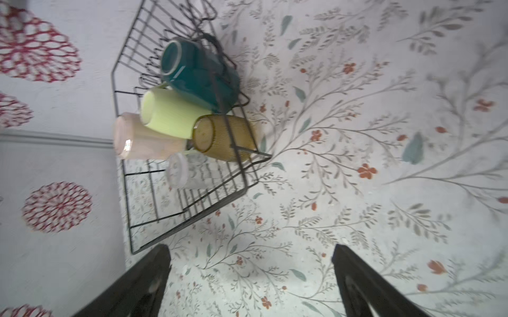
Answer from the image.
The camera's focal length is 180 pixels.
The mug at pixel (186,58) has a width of 7.6 cm.
